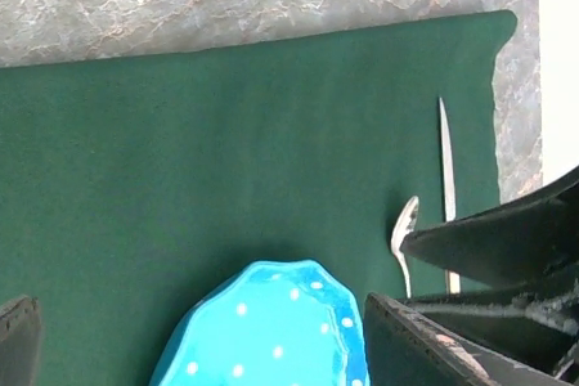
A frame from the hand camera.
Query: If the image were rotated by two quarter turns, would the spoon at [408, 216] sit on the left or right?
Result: left
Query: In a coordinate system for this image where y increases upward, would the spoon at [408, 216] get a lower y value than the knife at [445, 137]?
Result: yes
